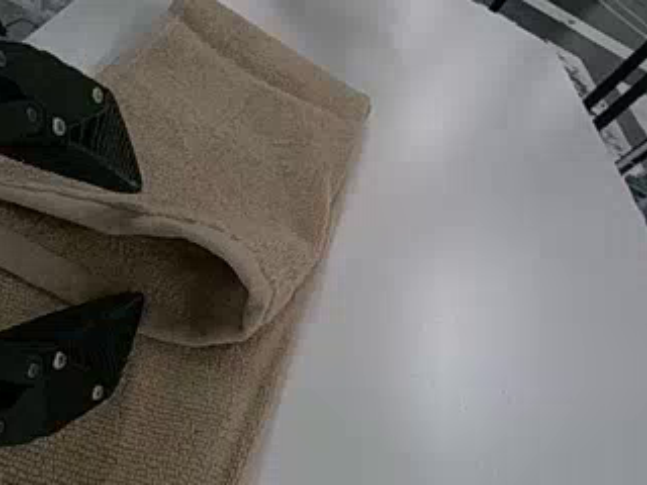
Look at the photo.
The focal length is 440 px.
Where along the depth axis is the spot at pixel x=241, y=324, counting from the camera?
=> 19.8 centimetres
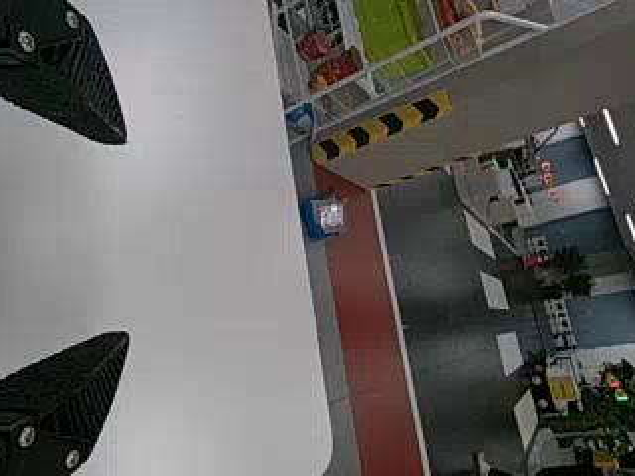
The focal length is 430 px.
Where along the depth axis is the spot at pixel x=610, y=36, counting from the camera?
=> 188.0 centimetres
